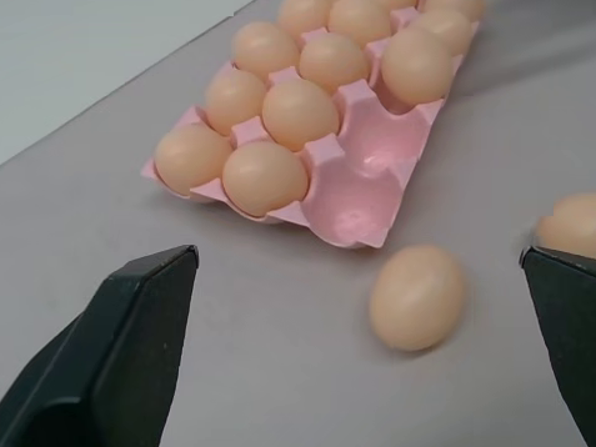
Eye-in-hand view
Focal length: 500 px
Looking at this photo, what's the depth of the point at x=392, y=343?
About 196 mm.
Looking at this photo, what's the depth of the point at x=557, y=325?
About 88 mm.
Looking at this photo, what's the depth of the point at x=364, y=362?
About 204 mm.
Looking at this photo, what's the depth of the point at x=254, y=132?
About 263 mm.
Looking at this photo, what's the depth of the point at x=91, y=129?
About 330 mm.
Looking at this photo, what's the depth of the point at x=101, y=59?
About 384 mm.
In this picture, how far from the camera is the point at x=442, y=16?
Maybe 290 mm.
